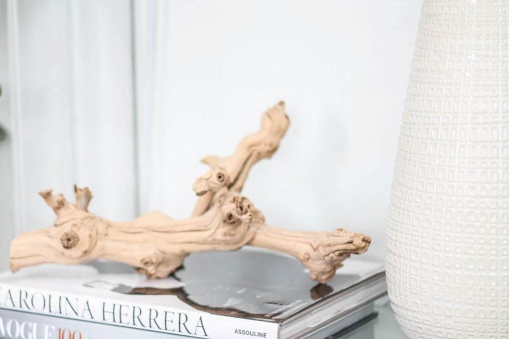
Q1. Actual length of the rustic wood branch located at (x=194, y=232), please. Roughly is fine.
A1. About 0.4m.

